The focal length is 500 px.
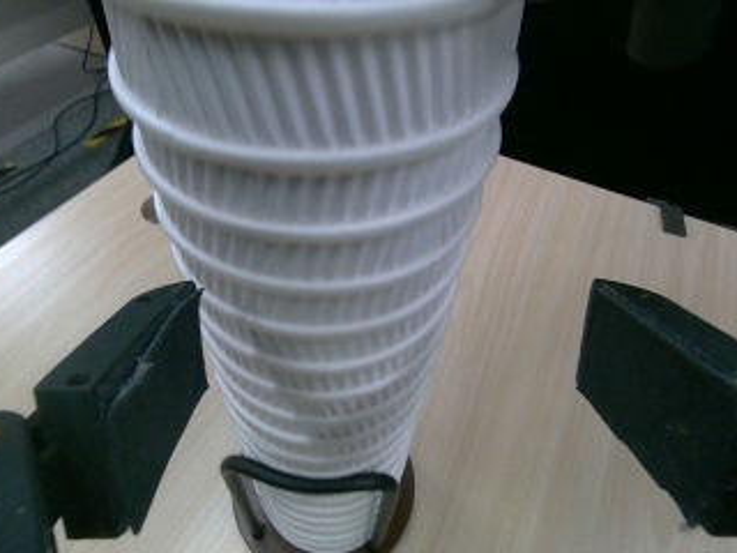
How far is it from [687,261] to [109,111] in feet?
6.092

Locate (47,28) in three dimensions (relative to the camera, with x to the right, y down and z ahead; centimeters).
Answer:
(-100.9, -77.8, 149.6)

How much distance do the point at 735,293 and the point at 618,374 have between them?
0.465 meters

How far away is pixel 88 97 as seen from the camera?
1.782 meters

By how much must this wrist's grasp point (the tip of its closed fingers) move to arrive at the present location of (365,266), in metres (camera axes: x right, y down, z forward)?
(-0.005, -0.008, -0.017)

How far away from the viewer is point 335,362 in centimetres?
12.0

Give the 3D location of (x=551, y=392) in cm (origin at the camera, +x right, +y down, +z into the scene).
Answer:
(12.9, 8.2, 36.0)

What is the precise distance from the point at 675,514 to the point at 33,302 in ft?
1.533

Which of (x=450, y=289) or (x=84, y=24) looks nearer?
(x=450, y=289)

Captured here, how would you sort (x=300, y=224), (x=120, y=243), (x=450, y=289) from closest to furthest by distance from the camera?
(x=300, y=224) < (x=450, y=289) < (x=120, y=243)

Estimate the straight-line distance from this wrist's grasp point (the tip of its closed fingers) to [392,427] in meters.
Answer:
0.069

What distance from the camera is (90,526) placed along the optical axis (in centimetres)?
6.6

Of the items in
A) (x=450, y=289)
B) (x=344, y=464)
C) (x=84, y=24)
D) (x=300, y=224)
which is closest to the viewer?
(x=300, y=224)

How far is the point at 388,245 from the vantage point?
0.094 meters

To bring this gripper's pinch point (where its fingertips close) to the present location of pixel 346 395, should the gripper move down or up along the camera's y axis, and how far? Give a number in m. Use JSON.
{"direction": "down", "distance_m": 0.025}

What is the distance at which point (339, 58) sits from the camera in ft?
0.221

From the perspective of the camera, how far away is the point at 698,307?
16.98 inches

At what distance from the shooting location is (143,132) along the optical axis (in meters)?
0.083

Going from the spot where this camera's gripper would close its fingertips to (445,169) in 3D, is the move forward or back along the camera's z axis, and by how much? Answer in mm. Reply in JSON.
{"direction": "back", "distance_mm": 25}

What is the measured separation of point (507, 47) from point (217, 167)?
0.053 meters

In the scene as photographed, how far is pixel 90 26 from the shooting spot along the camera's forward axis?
1772mm

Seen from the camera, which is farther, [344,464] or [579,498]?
[579,498]

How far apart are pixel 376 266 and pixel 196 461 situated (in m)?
0.261

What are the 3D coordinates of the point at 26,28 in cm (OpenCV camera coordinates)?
(-103.3, -74.9, 143.5)

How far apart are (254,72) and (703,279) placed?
0.498 metres

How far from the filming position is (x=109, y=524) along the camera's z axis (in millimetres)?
66

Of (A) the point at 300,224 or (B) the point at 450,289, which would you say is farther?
(B) the point at 450,289
